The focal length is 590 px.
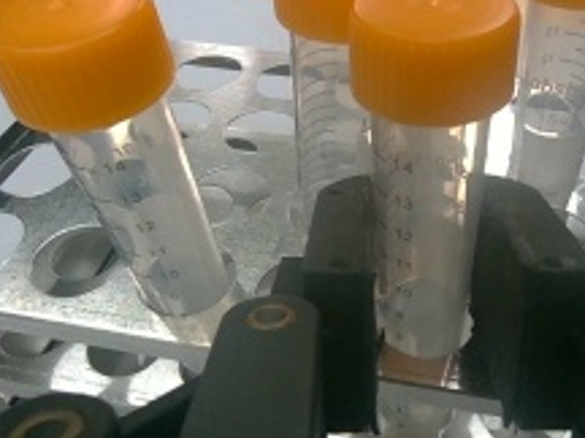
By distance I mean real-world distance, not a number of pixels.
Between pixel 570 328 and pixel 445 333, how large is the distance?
23 mm

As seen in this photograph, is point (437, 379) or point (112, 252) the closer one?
point (437, 379)

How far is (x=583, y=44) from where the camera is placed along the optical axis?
0.10 m

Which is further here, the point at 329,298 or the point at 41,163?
the point at 41,163

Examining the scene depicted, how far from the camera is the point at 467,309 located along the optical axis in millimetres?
92

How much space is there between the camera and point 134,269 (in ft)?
0.35

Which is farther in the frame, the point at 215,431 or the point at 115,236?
the point at 115,236

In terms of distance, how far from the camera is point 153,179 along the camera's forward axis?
0.09 metres

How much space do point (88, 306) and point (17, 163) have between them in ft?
0.19

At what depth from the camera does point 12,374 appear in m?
0.14

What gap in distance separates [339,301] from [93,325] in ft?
0.19

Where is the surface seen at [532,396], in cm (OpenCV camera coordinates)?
(3.2, 2.4, 7.4)

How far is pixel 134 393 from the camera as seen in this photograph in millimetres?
126

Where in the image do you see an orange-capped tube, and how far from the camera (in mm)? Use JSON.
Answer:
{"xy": [431, 163], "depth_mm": 71}

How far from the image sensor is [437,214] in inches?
3.04

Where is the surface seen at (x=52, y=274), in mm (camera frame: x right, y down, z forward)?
(-47, 11, 124)

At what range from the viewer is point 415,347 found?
91 millimetres
